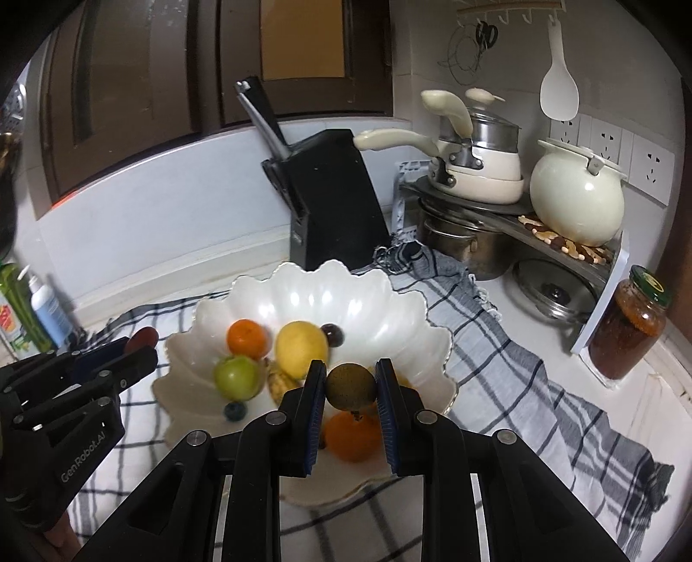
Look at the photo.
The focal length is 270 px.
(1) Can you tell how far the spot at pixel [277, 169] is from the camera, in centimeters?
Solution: 31.0 cm
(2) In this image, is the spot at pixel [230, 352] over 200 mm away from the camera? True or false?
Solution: True
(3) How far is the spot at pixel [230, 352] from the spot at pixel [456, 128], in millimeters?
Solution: 416 mm
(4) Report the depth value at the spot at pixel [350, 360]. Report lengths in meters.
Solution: 0.296 m
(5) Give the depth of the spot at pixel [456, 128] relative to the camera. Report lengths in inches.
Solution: 11.6 in
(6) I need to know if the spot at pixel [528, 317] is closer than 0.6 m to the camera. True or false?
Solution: True
